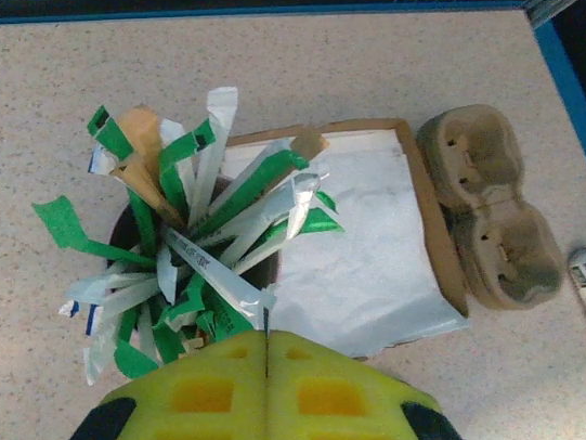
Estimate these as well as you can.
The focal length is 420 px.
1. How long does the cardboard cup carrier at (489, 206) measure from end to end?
21.1cm.
